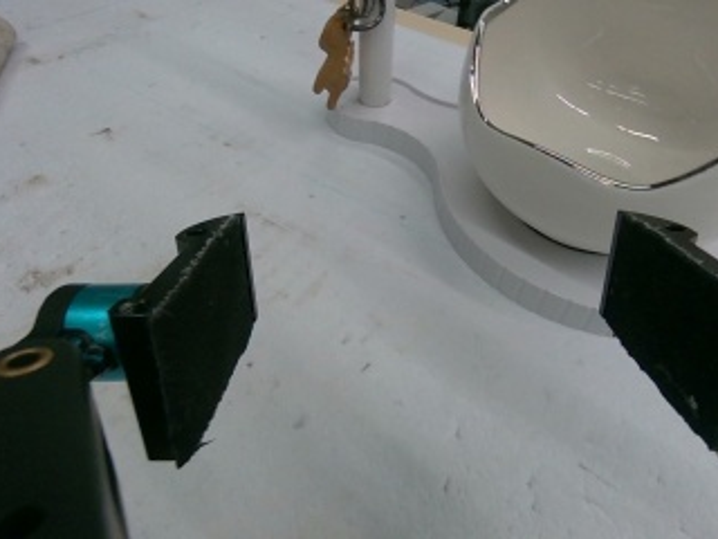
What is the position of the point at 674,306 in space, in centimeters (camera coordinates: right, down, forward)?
(5.8, 0.7, 8.5)

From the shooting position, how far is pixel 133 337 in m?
0.07

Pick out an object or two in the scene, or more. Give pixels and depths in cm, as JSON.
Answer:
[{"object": "white bowl", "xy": [656, 124], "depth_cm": 23.4}, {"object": "small brown charm", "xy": [335, 52], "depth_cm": 25.5}, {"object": "flat white stand", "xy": [476, 241], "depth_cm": 21.6}]

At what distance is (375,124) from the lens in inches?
11.11

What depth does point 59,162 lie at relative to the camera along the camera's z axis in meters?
0.28

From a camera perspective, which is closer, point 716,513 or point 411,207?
point 716,513

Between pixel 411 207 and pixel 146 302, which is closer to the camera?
pixel 146 302

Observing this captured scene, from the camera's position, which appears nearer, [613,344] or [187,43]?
[613,344]

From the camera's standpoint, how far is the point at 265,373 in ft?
0.60

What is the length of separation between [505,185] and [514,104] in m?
0.07

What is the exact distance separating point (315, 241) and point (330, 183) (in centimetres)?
4.5

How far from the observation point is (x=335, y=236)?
0.766ft

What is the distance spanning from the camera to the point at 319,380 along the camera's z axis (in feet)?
0.60

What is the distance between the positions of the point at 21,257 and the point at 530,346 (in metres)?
0.23

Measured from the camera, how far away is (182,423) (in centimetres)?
7.9

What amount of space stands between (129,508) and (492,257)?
16.1 cm

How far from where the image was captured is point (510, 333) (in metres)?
0.20

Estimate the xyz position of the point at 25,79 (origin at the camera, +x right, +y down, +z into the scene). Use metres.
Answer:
(-0.223, -0.128, 0.340)
